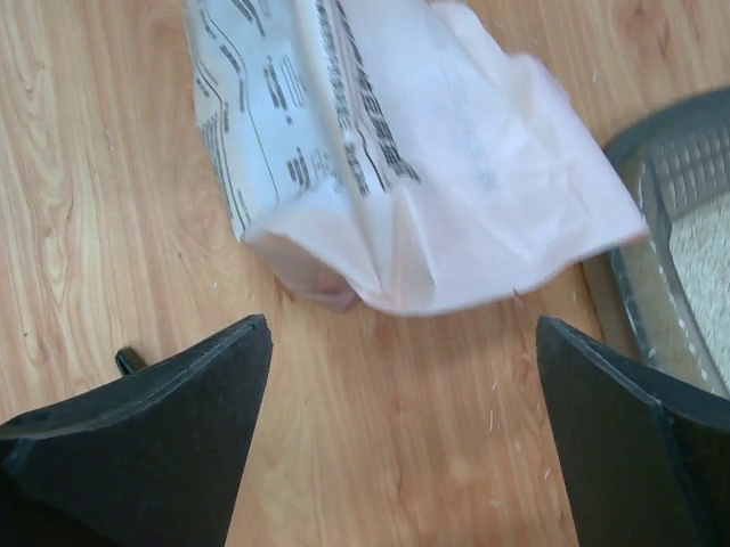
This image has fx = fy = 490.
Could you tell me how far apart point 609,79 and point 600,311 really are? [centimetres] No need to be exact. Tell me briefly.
Point 609,79 and point 600,311 sit about 20 centimetres from each other.
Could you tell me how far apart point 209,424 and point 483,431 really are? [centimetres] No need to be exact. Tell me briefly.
Point 209,424 and point 483,431 sit about 29 centimetres from each other.
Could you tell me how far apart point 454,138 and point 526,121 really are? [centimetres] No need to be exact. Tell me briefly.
Point 454,138 and point 526,121 sit about 4 centimetres from each other.
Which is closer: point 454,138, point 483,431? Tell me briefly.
Of point 483,431 and point 454,138, the one nearer the lens is point 454,138.
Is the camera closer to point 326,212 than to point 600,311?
yep
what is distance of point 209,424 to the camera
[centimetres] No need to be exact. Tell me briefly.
Along the camera's viewing axis, point 209,424 is 11 centimetres out.
